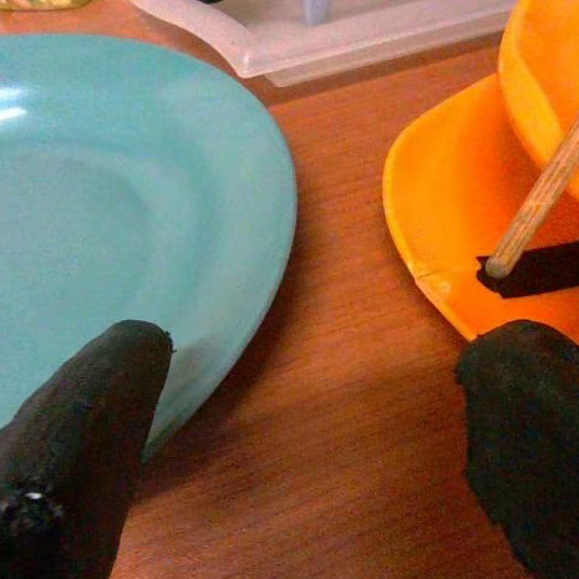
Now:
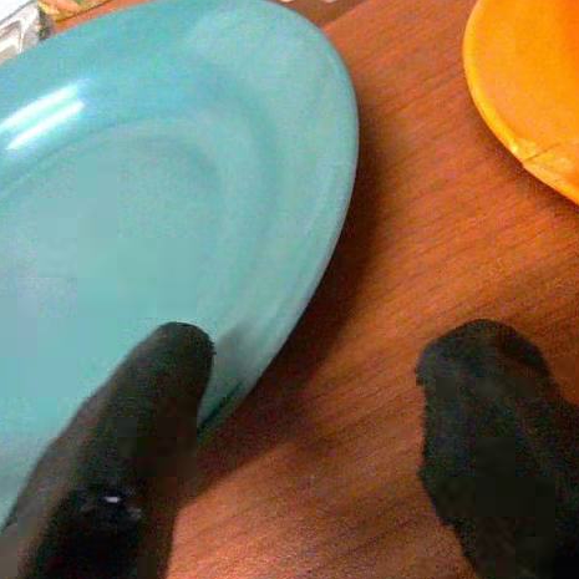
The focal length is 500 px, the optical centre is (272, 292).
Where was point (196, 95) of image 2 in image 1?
[142, 137]
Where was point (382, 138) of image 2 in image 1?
[305, 224]
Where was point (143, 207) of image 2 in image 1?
[68, 231]
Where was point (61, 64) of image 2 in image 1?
[7, 66]
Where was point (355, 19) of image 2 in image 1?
[299, 109]
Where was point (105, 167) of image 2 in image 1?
[33, 180]
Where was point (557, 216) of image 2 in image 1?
[433, 326]
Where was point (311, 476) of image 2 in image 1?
[190, 523]
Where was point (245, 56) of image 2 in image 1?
[198, 119]
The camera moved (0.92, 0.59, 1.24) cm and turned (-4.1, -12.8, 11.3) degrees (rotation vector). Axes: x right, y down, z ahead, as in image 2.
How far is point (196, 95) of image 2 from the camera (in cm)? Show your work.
In image 1: (142, 137)
Lens distortion: small
With the camera's turn undone = (142, 137) rotated by (4.1, 12.8, -11.3) degrees = (224, 121)
Shift in x = 224 - 196 = 28 px
Pixels from centre = 224 - 272 = -48 px
Depth = (focal length * move right - pixels from centre * move ahead) / shift = (500 * 0.92 - (-48) * 1.24) / 28 = (460 - (-59.52)) / 28 = 519.52 / 28 = 18.6 cm
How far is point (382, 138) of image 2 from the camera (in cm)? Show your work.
In image 1: (305, 224)
Lens distortion: small
With the camera's turn undone = (305, 224) rotated by (4.1, 12.8, -11.3) degrees = (403, 167)
Shift in y = 167 - 138 = 29 px
Pixels from centre = 167 - 292 = -125 px
Depth = (focal length * move down - pixels from centre * move ahead) / shift = (500 * 0.59 - (-125) * 1.24) / 29 = (295 - (-155)) / 29 = 450 / 29 = 15.5 cm
